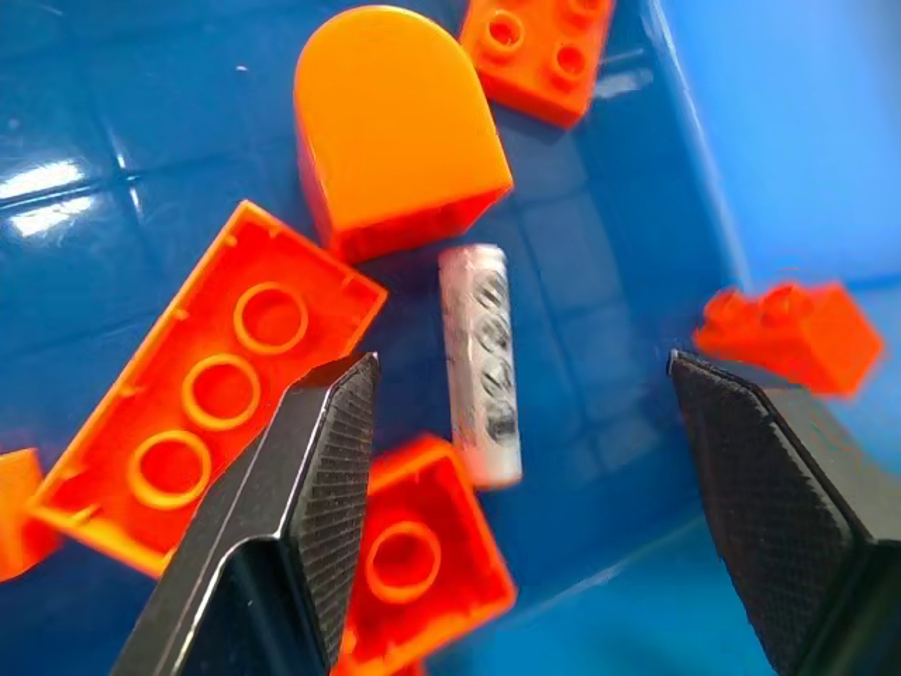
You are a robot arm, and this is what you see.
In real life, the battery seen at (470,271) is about 4.9 centimeters long.
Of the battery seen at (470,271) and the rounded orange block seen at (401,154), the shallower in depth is the rounded orange block.
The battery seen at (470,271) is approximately 1.3 centimeters in width.
